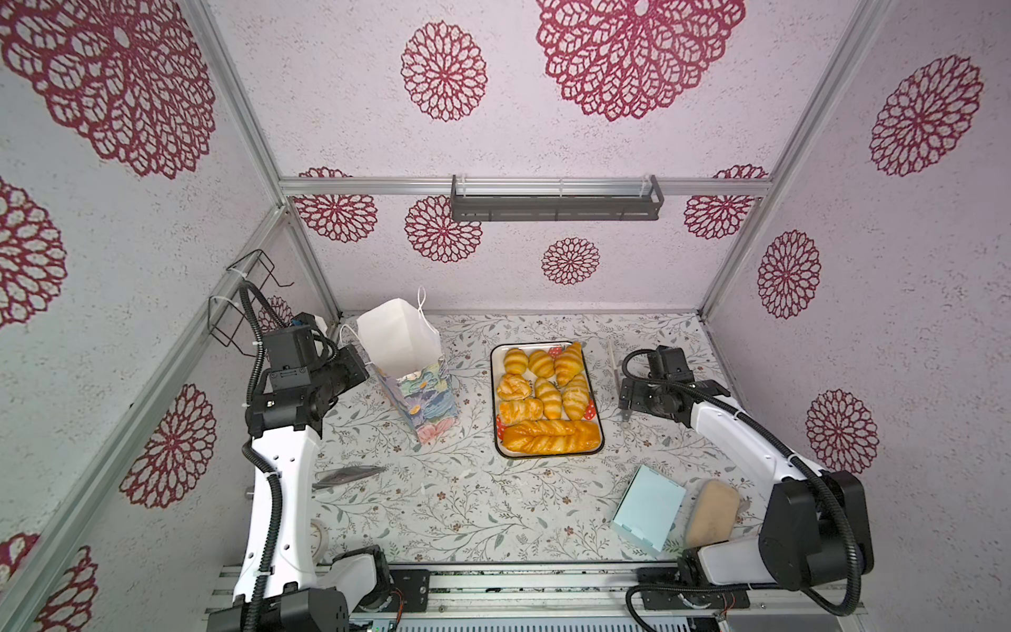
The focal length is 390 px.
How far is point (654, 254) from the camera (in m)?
1.132
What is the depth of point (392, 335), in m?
0.984
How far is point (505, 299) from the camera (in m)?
1.260
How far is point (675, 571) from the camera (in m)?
0.774
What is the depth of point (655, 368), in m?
0.724
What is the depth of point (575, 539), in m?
0.823
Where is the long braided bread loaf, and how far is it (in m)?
(529, 436), 0.926 m
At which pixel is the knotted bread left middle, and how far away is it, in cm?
(510, 386), 101.3 cm
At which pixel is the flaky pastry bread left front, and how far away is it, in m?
(513, 410), 0.960 m
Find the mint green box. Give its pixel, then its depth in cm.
(650, 501), 83.7 cm
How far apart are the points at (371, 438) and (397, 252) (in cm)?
51.9
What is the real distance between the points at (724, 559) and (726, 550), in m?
0.018
